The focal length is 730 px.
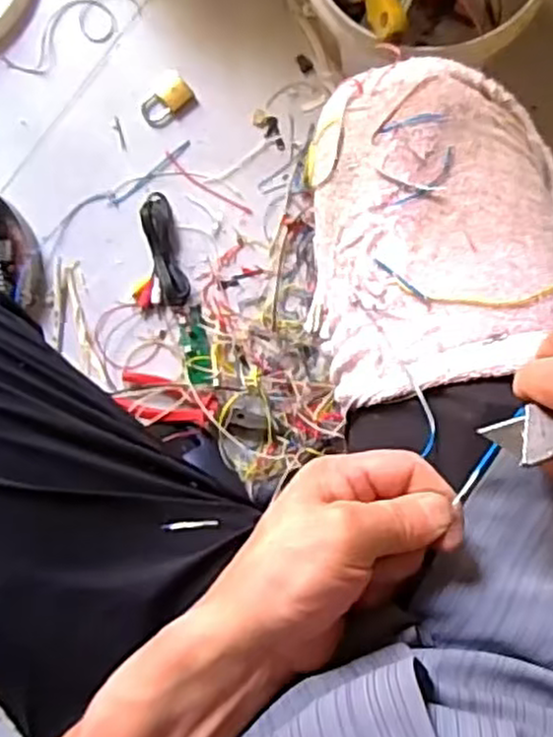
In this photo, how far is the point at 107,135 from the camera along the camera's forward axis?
0.815 m

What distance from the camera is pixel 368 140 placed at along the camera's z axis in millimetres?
447

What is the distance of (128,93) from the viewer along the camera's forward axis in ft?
2.668

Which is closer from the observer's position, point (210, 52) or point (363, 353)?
point (363, 353)

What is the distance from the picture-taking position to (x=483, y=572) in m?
0.367

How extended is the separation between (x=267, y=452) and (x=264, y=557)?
1.550 feet

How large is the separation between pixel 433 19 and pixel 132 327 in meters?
0.468

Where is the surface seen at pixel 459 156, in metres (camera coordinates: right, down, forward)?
(0.109, -0.126, 0.428)

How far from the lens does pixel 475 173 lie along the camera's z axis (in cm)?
42.4

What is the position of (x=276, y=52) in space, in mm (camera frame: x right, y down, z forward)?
(1, -348, 798)

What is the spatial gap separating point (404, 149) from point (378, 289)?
0.280 ft

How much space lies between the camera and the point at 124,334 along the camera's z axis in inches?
31.83

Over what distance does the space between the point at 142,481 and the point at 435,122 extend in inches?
11.06

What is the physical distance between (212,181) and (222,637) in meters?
0.584

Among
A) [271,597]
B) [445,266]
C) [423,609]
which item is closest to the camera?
[271,597]

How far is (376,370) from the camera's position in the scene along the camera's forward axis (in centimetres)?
44.1

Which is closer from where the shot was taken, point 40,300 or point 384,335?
point 384,335

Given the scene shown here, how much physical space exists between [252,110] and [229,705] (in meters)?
0.641

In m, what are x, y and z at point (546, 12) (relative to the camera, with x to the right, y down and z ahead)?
(0.294, -0.387, 0.774)

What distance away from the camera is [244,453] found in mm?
794

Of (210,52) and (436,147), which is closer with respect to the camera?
(436,147)

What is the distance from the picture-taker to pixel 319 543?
0.310 m

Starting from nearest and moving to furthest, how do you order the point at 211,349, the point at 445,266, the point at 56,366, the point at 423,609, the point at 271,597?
the point at 271,597 < the point at 423,609 < the point at 445,266 < the point at 56,366 < the point at 211,349
